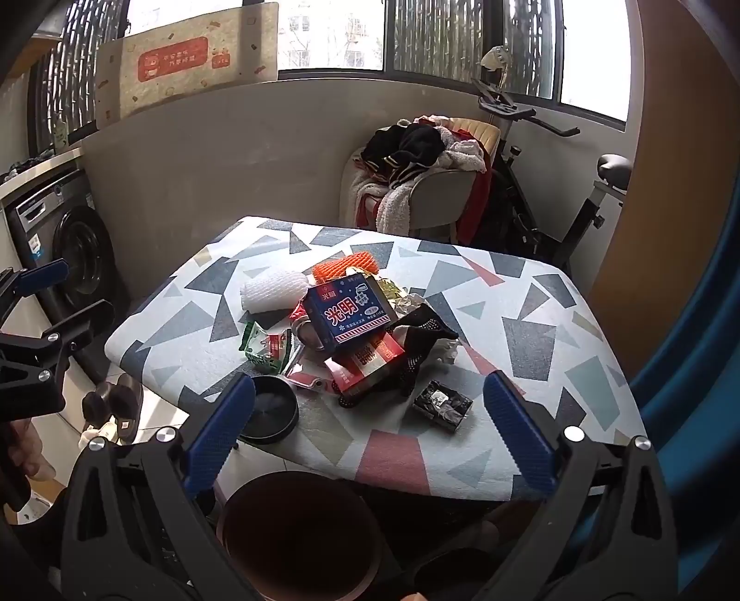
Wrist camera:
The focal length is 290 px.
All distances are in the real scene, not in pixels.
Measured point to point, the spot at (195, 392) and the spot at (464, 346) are 16.0 inches apart.
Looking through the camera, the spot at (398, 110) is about 47.9 inches away.
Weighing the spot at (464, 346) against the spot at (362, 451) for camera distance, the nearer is the spot at (362, 451).
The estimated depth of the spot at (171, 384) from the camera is 13.1 inches.
